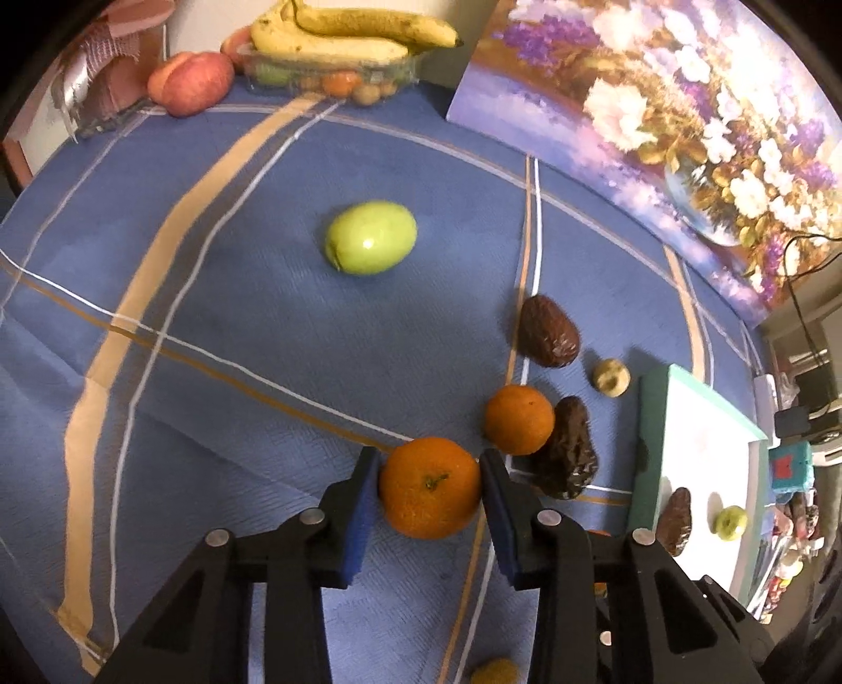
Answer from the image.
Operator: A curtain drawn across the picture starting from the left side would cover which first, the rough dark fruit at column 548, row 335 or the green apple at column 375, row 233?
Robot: the green apple
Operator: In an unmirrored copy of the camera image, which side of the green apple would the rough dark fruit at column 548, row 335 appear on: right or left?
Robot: right
